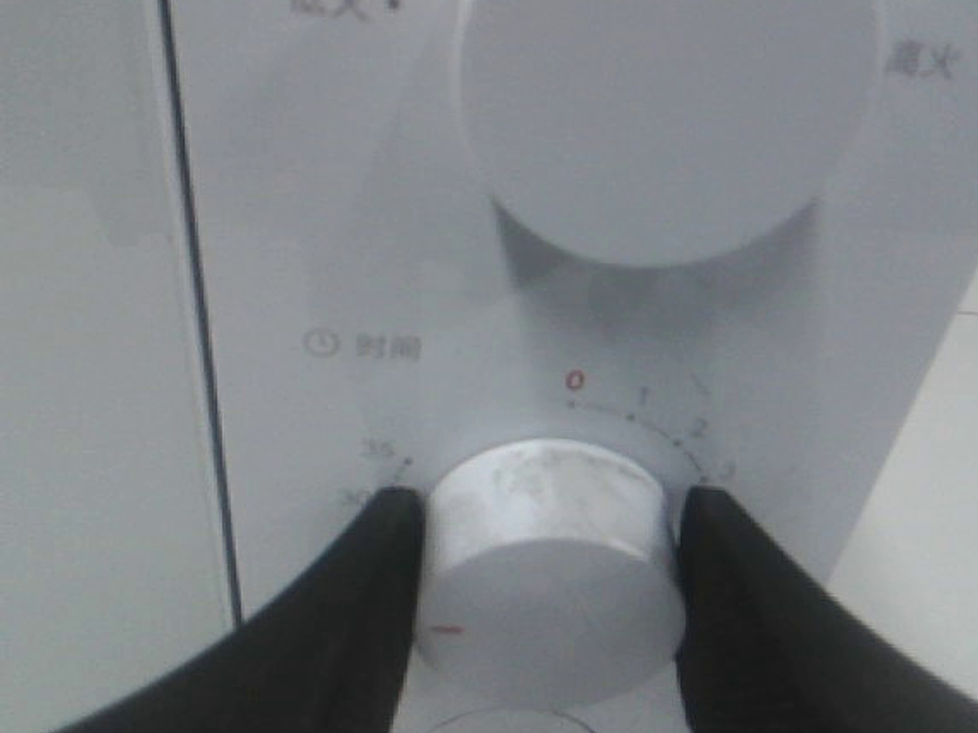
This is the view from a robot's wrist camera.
How far left/right must the TCP travel to sit in line with the power dial located at [667, 93]? A rough figure will do.
Answer: Just about 9 mm to the right.
How far left/right must the TCP travel to sit in line with the timer knob located at [544, 580]? A rough figure will do.
Answer: Just about 1 mm to the left.
Seen from my wrist camera, is the power dial located at [667, 93] above or below my line, and how far? A rough figure will do.
Answer: That's 65 mm up, gripper frame.
